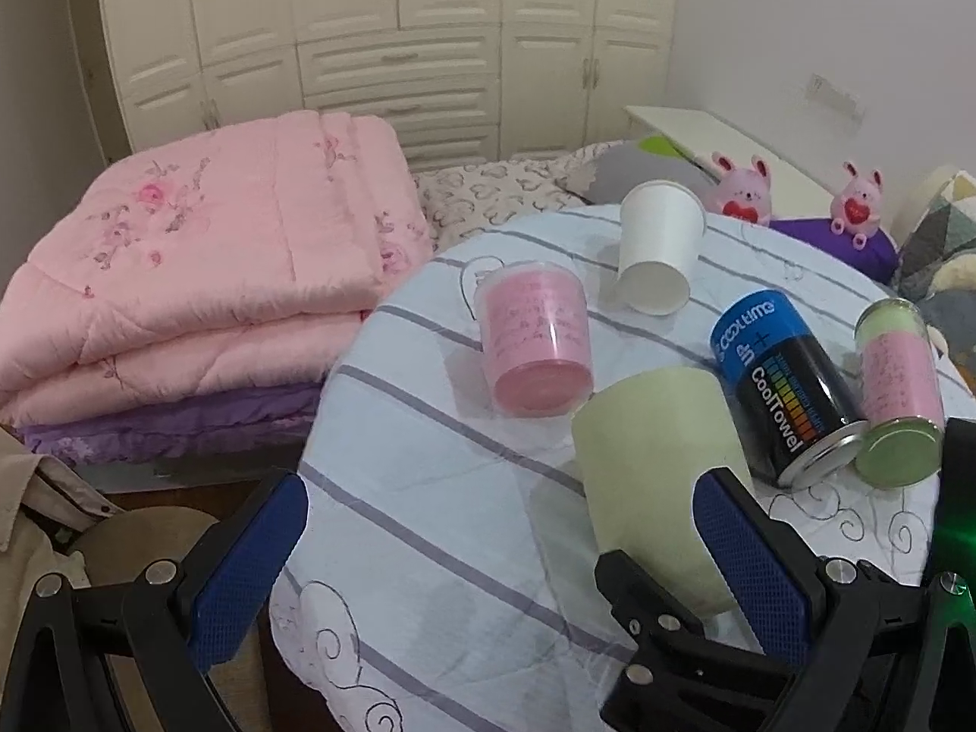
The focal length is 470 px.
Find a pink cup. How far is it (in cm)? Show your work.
Location: (530, 309)
Opposite edges: (525, 263), (543, 415)
Apparent size = √((543 − 525)² + (415 − 263)²) = 153 px
Real size ≈ 8.5 cm
Depth = focal length × real size / apparent size = 470 × 8.5 / 153 = 26.1 cm
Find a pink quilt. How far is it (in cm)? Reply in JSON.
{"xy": [227, 257], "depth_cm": 65.5}
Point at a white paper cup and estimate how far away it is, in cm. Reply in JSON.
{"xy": [660, 213], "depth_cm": 31.7}
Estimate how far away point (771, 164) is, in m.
1.243
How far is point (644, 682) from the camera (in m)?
0.087
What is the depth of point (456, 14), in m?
1.446
